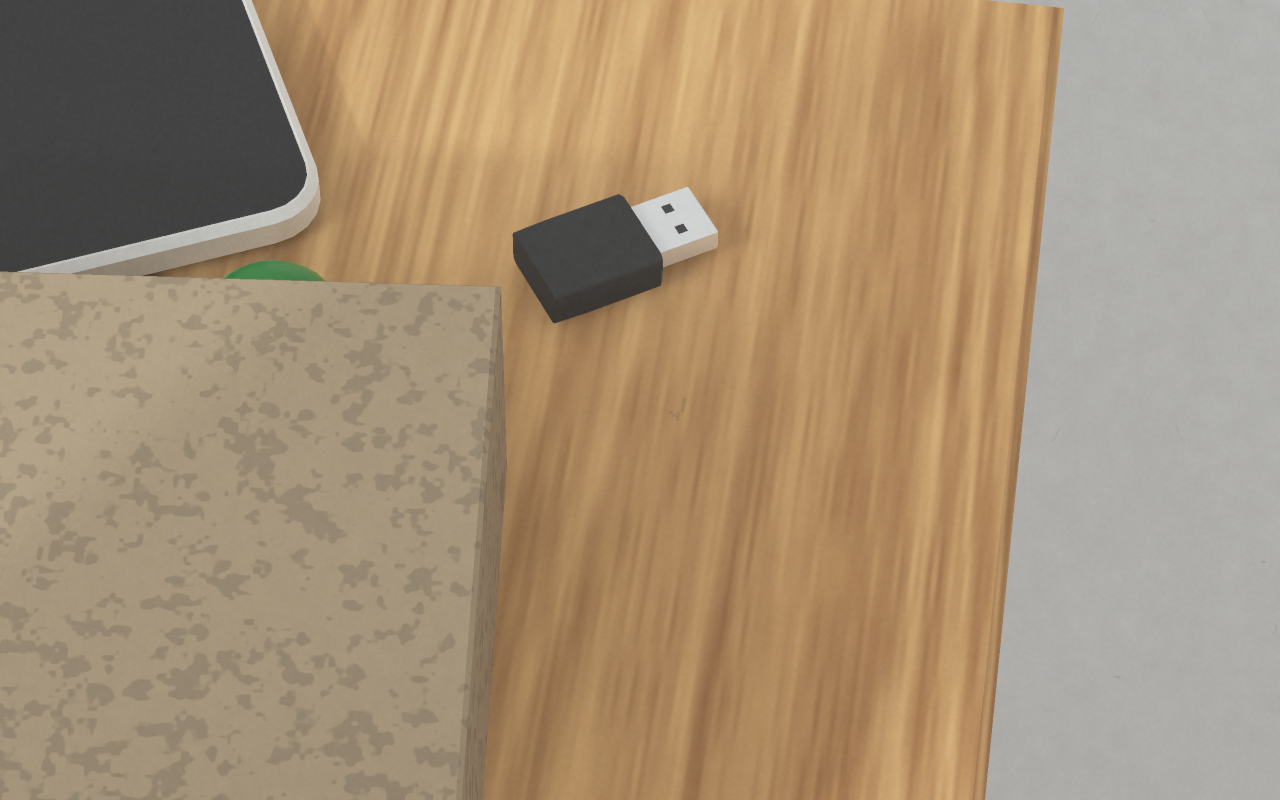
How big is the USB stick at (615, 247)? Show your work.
Real size ≈ 3.4 cm
Edges: (526, 280), (706, 215)
Size in pixels = √((706 − 526)² + (280 − 215)²) = 191 px
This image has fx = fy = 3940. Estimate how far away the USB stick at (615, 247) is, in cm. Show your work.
Depth = focal length × real size / size in pixels = 3940 × 3.4 / 191 = 70.1 cm
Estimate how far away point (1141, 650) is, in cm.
159.6
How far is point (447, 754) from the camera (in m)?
0.569
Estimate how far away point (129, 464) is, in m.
0.603
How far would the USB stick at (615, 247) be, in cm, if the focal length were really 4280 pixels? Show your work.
Depth = focal length × real size / size in pixels = 4280 × 3.4 / 191 = 76.2 cm
